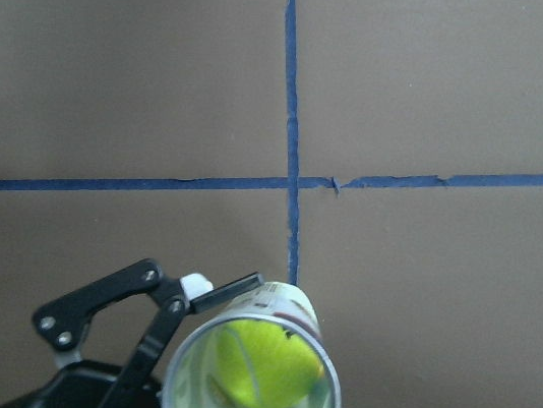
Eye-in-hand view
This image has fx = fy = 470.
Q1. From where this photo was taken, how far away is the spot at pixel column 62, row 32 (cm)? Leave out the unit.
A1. 43.5

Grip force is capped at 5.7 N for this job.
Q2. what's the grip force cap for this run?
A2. 5.7 N

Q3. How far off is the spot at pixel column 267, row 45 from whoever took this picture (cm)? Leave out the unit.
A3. 42.4

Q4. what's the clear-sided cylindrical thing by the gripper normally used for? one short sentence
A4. It's a container used for holding and storing things.

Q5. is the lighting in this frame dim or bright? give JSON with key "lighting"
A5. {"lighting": "dim"}

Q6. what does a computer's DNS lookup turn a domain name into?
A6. An IP address

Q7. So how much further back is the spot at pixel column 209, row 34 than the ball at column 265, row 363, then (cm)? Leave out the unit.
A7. 18.8

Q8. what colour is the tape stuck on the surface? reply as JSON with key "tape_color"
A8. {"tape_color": "blue"}

